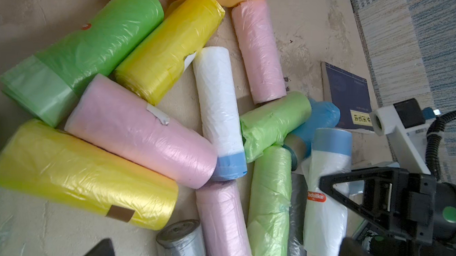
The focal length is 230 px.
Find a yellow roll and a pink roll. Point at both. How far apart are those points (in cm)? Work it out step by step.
Yellow roll: at (47, 164), depth ≈ 15.5 cm
Pink roll: at (113, 119), depth ≈ 18.1 cm
Difference in the image plane ≈ 4.3 cm
Depth difference = 18.1 − 15.5 = 2.6 cm
Straight-line distance = √(difference in the image plane² + depth difference²) = √(4.3² + 2.6²) = 5.0 cm
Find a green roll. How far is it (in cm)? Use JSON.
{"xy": [47, 81], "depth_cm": 16.7}
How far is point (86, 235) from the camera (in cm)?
19.8
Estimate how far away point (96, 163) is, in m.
0.17
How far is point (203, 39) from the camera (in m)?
0.25
